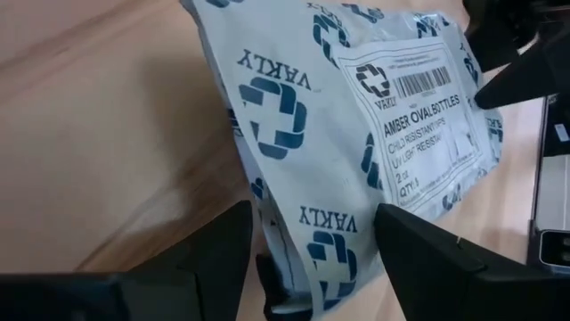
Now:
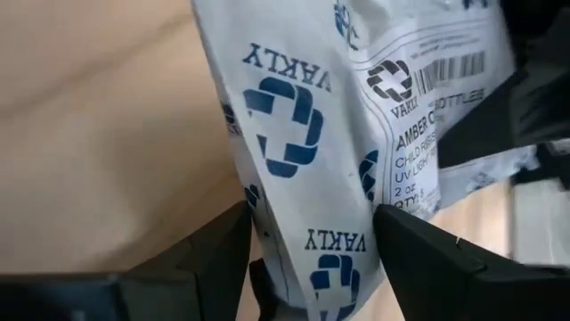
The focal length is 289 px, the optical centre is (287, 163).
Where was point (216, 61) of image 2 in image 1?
moved
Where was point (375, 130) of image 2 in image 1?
moved
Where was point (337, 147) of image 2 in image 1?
moved
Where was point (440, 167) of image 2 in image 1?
moved
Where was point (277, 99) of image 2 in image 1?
moved
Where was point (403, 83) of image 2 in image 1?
moved
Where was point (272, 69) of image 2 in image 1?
moved
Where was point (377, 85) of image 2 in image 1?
moved
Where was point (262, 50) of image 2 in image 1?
moved
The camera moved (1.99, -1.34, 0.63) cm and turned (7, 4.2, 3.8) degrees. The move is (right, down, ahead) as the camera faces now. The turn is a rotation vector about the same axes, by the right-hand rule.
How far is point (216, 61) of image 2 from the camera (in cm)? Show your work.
Match in image 1: it moved, so can't triangulate
Estimated depth: about 7.3 cm
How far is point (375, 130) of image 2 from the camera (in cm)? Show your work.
Match in image 1: it moved, so can't triangulate
Estimated depth: about 9.6 cm
